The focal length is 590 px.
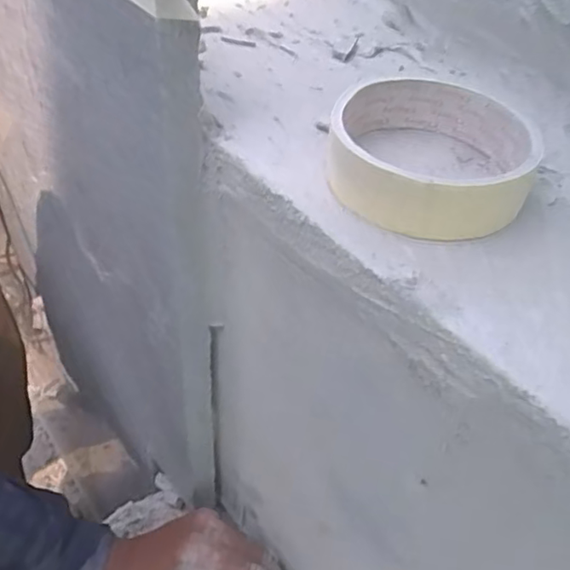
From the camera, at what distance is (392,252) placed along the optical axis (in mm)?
208

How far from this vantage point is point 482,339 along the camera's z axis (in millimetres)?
182

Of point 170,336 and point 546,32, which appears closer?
point 546,32

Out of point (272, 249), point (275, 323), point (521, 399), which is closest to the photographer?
point (521, 399)

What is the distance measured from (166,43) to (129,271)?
0.17 meters

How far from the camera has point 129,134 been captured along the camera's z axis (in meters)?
0.28

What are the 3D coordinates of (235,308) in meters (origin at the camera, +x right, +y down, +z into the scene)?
(-0.026, 0.012, 0.312)

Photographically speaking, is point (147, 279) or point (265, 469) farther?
point (265, 469)

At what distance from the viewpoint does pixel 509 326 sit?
18.7cm

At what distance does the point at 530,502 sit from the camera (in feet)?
0.61

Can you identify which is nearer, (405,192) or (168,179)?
(405,192)

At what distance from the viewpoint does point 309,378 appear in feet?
0.91

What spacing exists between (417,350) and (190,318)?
157 millimetres

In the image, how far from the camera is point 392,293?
202mm

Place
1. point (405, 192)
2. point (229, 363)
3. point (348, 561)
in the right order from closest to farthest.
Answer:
point (405, 192)
point (348, 561)
point (229, 363)

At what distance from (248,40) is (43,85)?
12.5 centimetres

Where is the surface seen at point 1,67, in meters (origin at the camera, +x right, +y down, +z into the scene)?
(-0.195, -0.150, 0.412)

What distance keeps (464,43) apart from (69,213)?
0.921 feet

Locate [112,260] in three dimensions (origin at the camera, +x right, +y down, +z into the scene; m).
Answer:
(-0.111, -0.016, 0.385)

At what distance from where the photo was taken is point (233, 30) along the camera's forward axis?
1.134 feet

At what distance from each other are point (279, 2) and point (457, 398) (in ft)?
0.95

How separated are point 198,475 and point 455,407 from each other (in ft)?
0.98

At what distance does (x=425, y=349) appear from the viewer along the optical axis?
0.649 ft
